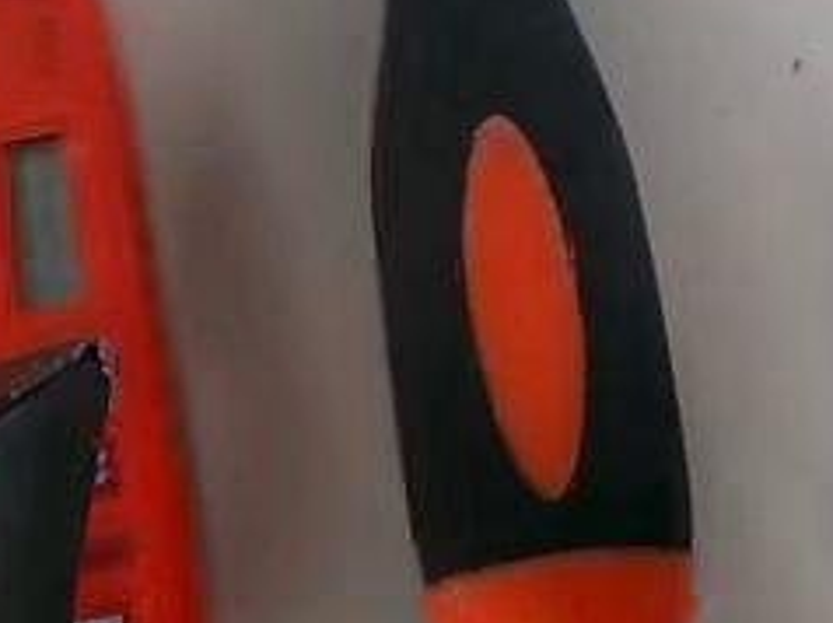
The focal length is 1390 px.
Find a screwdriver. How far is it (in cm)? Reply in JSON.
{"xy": [540, 435], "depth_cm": 10.0}
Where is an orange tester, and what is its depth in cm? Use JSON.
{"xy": [43, 148], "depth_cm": 11.6}
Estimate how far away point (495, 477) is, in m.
0.10
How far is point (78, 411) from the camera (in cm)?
9.3
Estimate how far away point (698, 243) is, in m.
0.12
